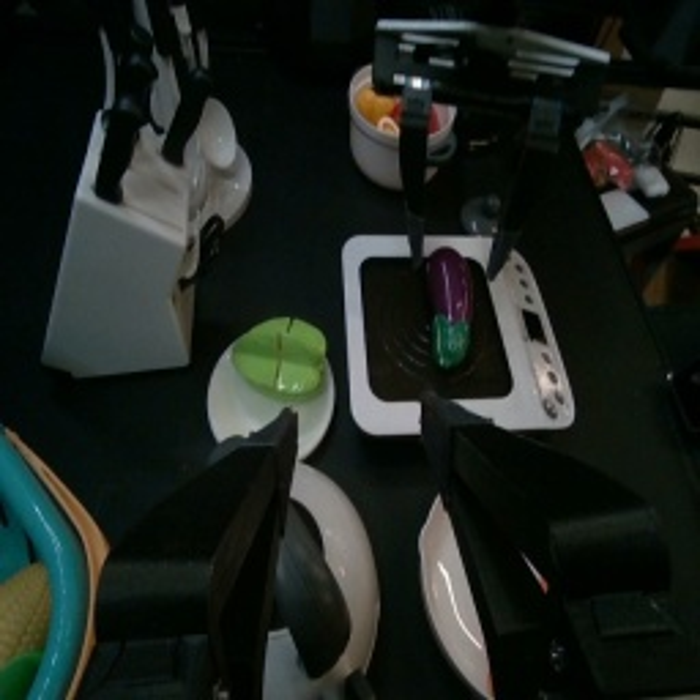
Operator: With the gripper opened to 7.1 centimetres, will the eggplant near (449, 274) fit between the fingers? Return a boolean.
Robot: True
